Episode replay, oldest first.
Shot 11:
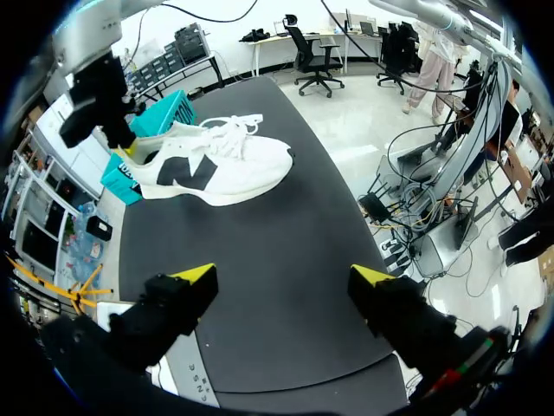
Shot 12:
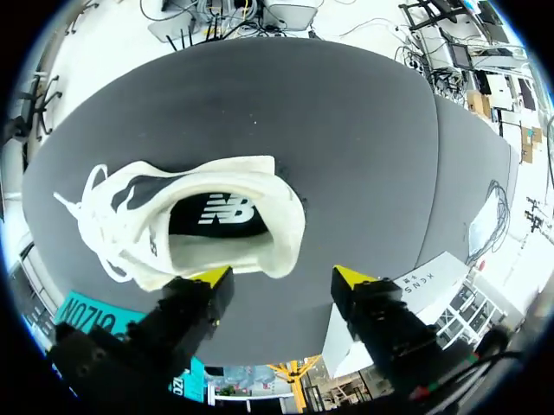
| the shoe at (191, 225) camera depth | 17.3 cm |
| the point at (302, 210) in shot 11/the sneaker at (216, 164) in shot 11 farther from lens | The point at (302, 210) in shot 11 |
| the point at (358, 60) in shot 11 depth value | 255.8 cm |
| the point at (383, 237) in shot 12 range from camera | 26.1 cm |
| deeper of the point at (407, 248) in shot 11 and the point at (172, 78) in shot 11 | The point at (172, 78) in shot 11 |
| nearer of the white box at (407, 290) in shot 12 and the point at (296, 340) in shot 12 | The white box at (407, 290) in shot 12 |
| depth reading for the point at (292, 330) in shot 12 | 31.0 cm |
